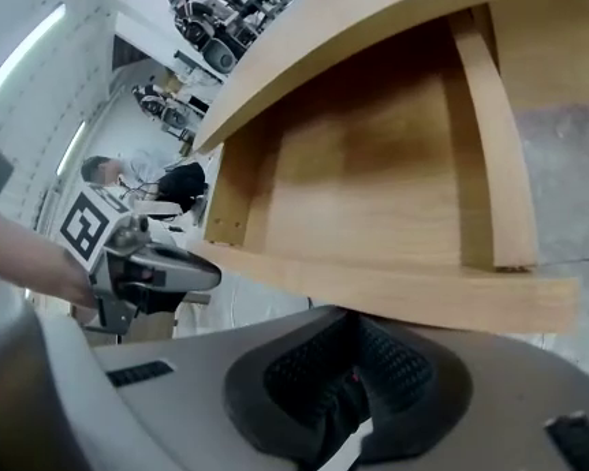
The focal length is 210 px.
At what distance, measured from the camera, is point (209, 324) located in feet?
4.352

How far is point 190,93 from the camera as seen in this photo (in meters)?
2.971

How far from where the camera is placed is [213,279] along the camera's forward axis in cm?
28.1

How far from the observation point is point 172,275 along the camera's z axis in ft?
0.825

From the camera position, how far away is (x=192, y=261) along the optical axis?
284 mm

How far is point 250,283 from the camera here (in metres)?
1.027
